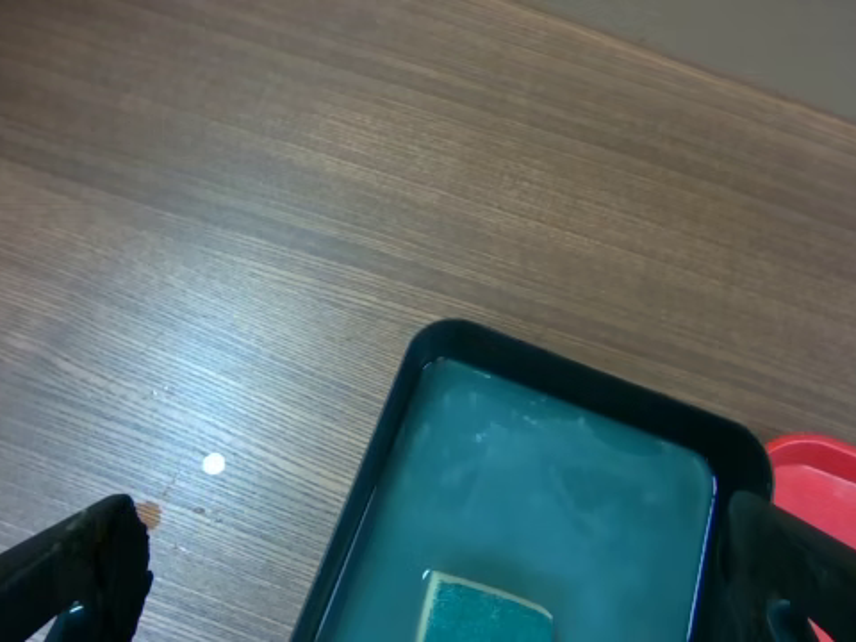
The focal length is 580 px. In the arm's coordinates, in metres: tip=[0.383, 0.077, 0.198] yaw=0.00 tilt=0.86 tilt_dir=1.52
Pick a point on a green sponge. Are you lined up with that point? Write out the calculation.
Green sponge: pixel (471, 614)
Spot straight below the gripper: (402, 552)
Error right in the picture ≈ 0.030 m
Error up in the picture ≈ -0.026 m
Picture right, in the arm's axes = (cos(yaw), sin(yaw)) = (cos(0.00), sin(0.00)) = (1.000, 0.000)
Picture up, in the arm's axes = (-sin(yaw), cos(yaw)) = (0.000, 1.000)
Move = error right × picture right + error up × picture up = 0.030 × (1.000, 0.000) + (-0.026) × (0.000, 1.000) = (0.030, -0.026) m
Goal = tip + move = (0.383, 0.077) + (0.030, -0.026) = (0.413, 0.051) m
Distance to move = √(0.030² + (-0.026)²) = 0.040 m
Lined up (within 0.02 m)? 0.040 ≥ 0.02, so no
